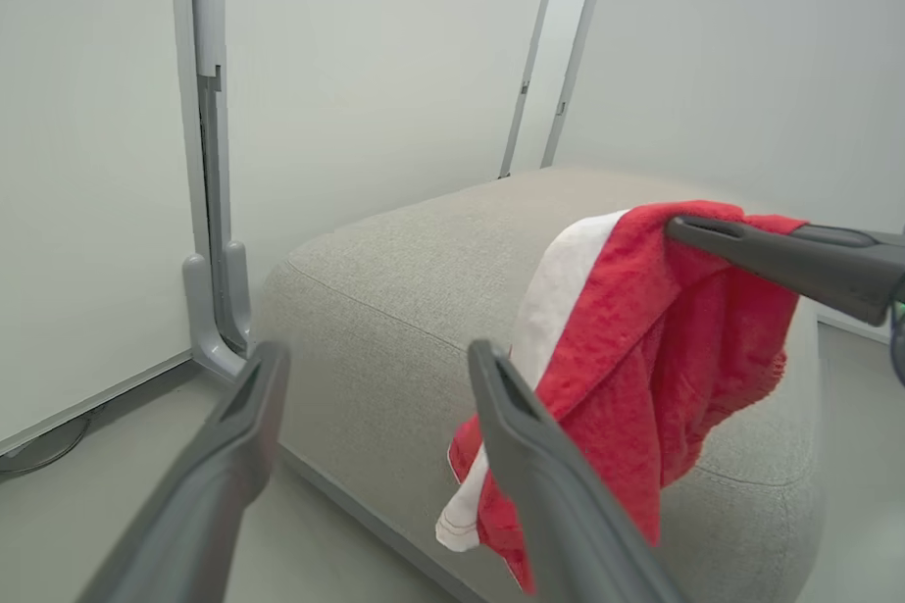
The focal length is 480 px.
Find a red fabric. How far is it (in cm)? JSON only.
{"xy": [669, 356], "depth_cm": 22.1}
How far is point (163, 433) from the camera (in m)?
0.724
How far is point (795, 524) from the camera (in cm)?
30.6
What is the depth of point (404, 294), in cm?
45.6
